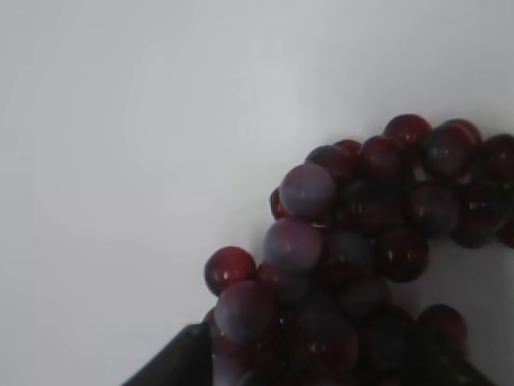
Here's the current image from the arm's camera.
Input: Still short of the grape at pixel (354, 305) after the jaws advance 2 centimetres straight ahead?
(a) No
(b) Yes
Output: b
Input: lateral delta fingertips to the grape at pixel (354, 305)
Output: right 1.5 centimetres
